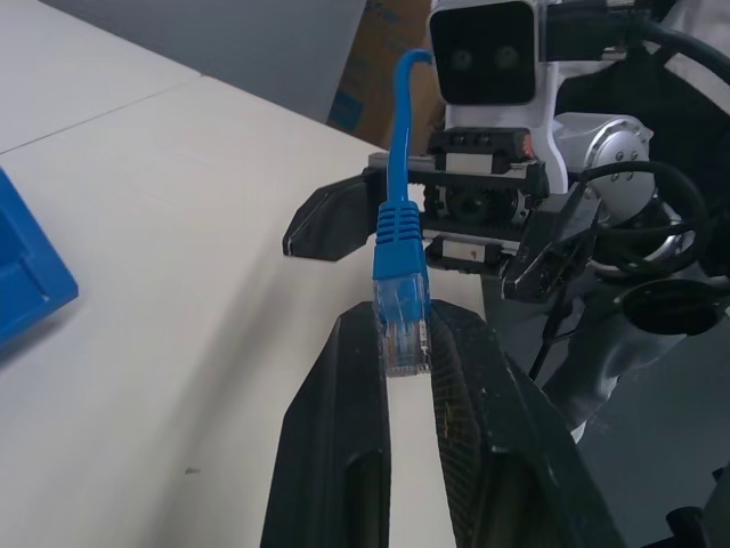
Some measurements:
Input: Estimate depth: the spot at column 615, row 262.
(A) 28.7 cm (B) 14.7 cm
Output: A
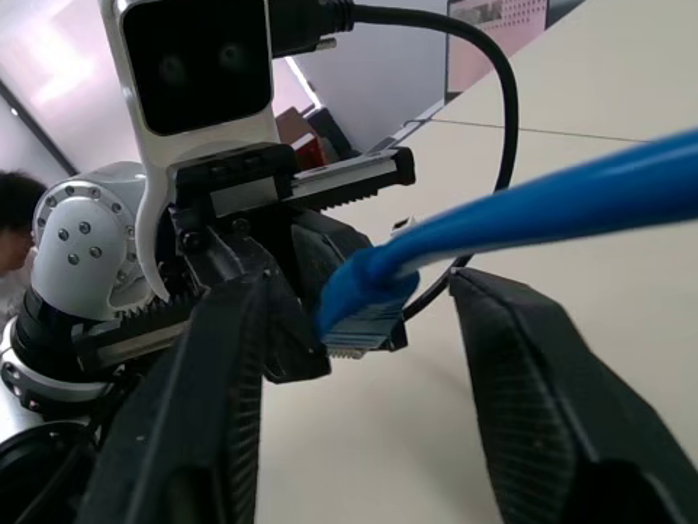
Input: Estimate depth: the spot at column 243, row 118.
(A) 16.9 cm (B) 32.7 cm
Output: A
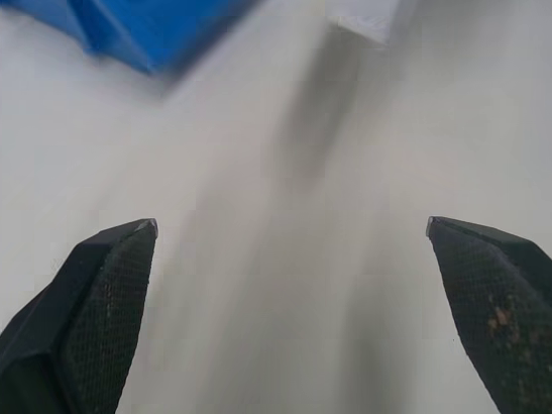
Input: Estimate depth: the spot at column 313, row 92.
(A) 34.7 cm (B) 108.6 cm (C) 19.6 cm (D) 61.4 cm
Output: C
